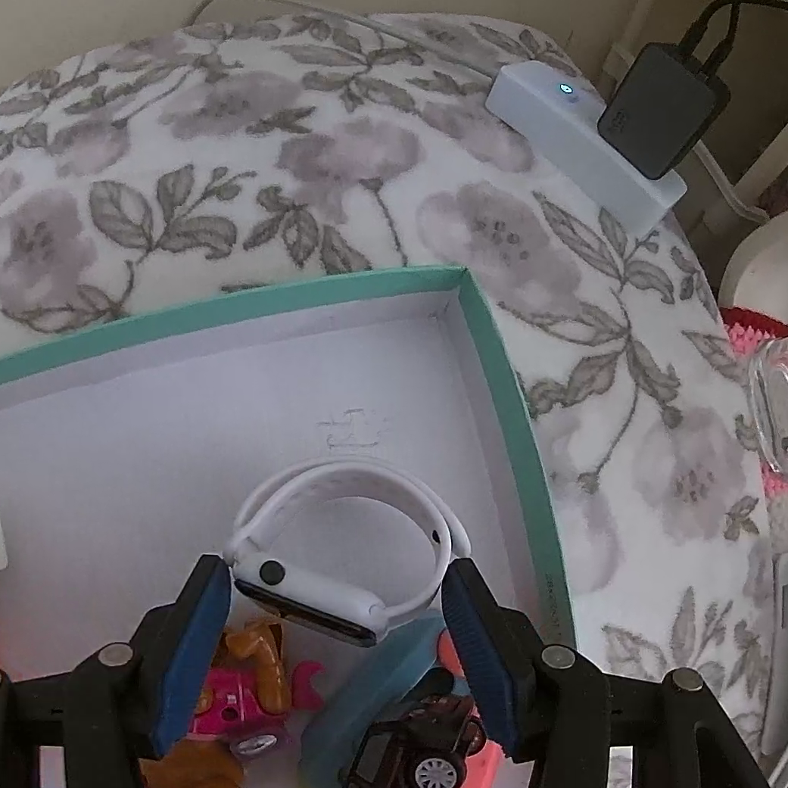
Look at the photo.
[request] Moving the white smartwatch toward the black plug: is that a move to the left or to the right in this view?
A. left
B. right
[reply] B
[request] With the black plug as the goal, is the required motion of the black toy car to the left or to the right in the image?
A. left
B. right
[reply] B
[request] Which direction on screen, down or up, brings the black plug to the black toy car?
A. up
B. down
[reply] B
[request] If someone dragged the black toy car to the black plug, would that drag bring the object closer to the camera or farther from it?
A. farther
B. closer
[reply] A
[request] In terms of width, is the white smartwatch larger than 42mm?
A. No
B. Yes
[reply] B
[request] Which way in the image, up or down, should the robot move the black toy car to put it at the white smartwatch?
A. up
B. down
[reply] A
